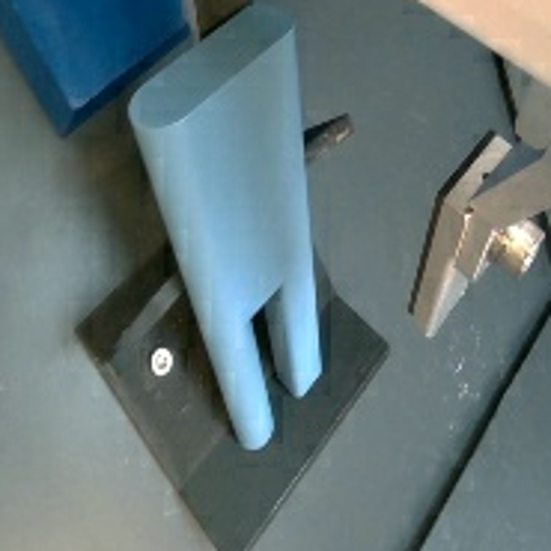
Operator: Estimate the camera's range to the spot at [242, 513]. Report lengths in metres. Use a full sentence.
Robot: The range from the camera to the spot at [242, 513] is 0.222 metres.
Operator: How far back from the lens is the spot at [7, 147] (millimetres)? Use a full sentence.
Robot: The distance between the lens and the spot at [7, 147] is 198 millimetres.
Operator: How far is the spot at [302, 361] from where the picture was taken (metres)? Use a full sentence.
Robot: The depth of the spot at [302, 361] is 0.228 metres.
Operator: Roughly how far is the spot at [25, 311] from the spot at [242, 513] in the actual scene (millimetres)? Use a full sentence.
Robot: The 3D distance between the spot at [25, 311] and the spot at [242, 513] comes to 119 millimetres.
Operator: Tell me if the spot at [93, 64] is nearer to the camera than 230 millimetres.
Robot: yes
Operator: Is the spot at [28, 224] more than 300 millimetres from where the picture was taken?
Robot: no
